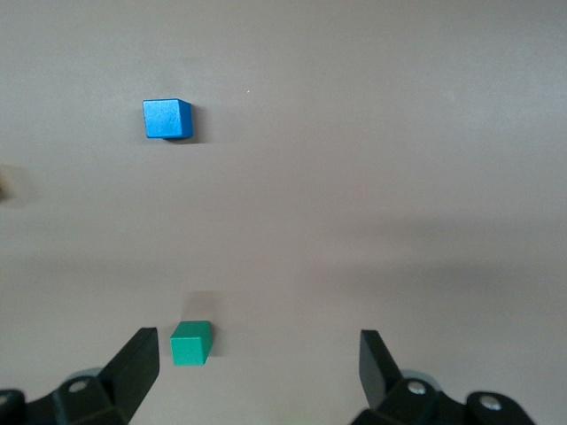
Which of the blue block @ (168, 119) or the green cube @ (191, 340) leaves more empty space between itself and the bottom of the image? the blue block
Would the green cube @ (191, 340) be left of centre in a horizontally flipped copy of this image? no
